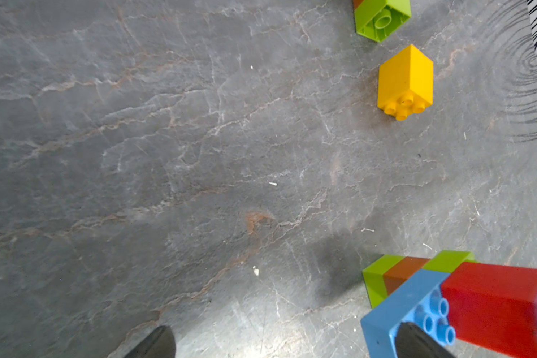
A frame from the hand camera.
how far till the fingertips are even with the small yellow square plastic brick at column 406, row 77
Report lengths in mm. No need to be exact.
About 155 millimetres.
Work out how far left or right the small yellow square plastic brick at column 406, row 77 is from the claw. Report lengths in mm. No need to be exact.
100 millimetres right.
